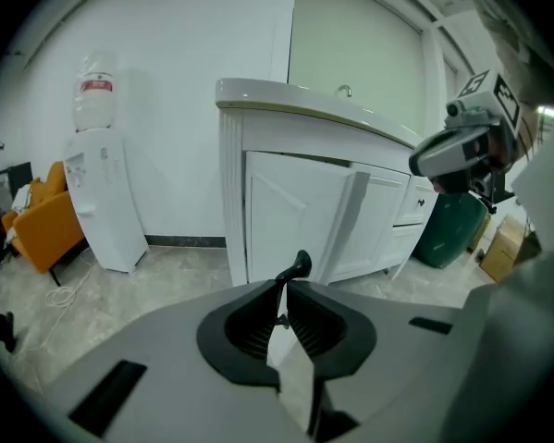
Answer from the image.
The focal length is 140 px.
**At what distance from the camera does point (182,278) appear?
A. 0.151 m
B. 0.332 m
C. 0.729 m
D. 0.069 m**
C

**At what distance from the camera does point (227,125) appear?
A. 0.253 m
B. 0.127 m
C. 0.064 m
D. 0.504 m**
A

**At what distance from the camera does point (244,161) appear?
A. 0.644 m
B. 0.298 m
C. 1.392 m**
B

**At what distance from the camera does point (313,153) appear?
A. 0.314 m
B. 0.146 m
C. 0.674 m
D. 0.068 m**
A

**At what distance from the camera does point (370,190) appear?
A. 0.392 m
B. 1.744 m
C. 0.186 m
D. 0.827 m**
A

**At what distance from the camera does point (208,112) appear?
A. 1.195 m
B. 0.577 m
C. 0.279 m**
B

